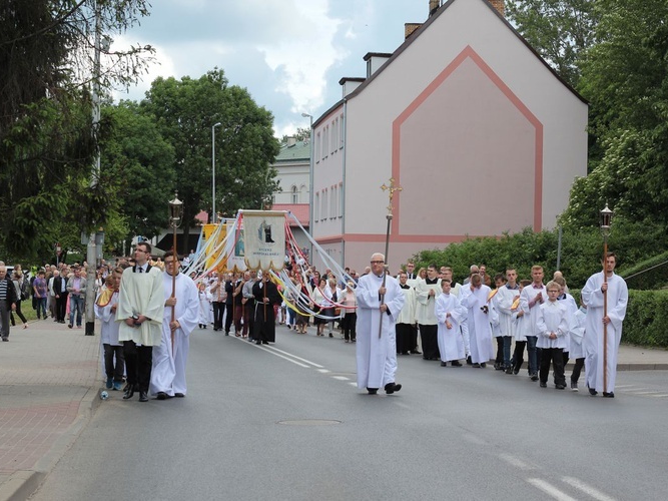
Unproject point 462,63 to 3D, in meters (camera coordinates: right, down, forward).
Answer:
(5.95, -8.67, 51.59)

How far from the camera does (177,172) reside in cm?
7683

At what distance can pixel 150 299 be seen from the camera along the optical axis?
48.5ft

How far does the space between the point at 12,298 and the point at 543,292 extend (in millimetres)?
13407

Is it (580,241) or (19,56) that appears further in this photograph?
(580,241)

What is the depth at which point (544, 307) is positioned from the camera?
17.5m

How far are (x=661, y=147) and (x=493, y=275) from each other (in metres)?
7.08

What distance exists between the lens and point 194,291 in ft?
52.0

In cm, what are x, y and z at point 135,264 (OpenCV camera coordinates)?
(-266, 18, 1489)

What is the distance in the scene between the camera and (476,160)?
5222 cm

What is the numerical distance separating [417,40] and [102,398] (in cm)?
3891

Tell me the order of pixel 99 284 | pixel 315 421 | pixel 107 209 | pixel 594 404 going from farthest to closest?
1. pixel 99 284
2. pixel 107 209
3. pixel 594 404
4. pixel 315 421

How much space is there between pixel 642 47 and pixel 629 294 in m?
16.5

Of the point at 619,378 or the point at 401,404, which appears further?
the point at 619,378

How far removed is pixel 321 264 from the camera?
196ft

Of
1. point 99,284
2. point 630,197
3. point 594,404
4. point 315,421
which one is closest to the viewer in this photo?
point 315,421

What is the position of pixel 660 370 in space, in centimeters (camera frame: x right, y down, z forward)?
(616, 226, 2098)

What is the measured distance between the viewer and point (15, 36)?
15942 mm

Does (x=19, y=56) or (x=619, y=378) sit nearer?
(x=19, y=56)

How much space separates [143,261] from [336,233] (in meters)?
39.9

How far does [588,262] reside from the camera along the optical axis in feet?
121

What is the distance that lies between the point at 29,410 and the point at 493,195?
4123 cm

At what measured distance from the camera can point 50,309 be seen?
42.8m
